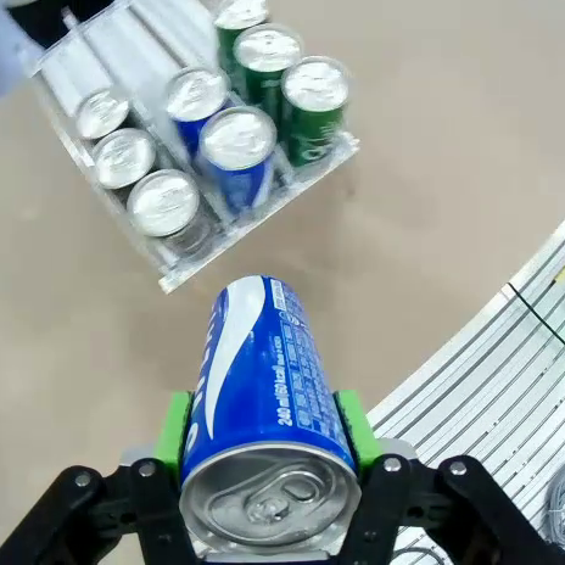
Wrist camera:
Prompt: Can you estimate how far the blue can @ (196,93) is from the blue-and-white can @ (239,138)? A rough figure will do. Tell me briefly.
Response: 5 cm

Prompt: Let's figure out how wide the blue-and-white can @ (239,138) is. A rough figure will do. Answer in a sentence.
Response: That'd be about 5 cm.

